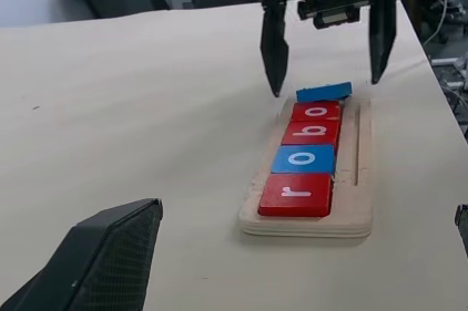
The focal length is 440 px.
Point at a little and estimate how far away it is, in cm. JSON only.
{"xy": [325, 92], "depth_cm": 29.7}
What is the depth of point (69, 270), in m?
0.07
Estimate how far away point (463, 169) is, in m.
0.23
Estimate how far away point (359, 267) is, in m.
0.17
